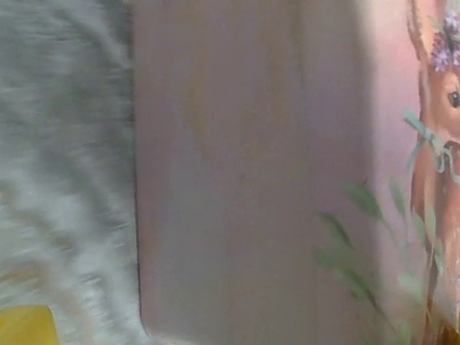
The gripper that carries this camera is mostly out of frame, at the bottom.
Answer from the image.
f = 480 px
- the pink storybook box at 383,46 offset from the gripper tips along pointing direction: 1.5 cm
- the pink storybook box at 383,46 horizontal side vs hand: right
